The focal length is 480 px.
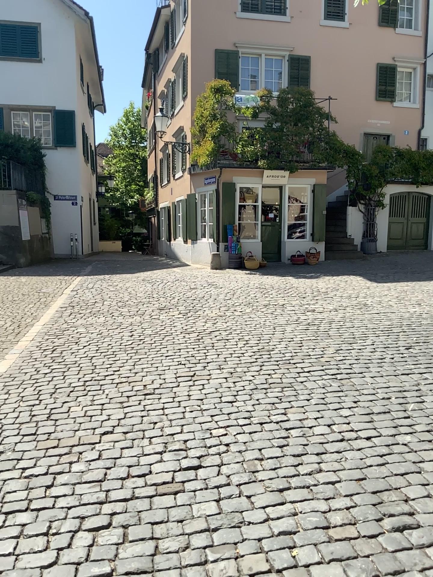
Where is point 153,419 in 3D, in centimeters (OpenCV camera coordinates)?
(-51, 105, 383)

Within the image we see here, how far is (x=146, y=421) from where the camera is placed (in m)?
3.80

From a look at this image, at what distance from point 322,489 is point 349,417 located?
1017mm

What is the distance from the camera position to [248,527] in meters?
2.44

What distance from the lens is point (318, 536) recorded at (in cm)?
235

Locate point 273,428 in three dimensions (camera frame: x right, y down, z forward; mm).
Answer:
(408, 1041, 3537)

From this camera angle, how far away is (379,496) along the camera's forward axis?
2.67m

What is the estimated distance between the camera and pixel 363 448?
10.5 ft

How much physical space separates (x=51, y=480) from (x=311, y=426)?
5.97ft

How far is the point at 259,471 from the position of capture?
9.71ft

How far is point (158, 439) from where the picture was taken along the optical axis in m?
3.46

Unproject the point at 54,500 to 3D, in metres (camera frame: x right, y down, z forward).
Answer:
(-0.92, 1.21, 2.72)

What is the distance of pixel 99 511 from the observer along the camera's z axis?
262cm

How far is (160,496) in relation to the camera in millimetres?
2744
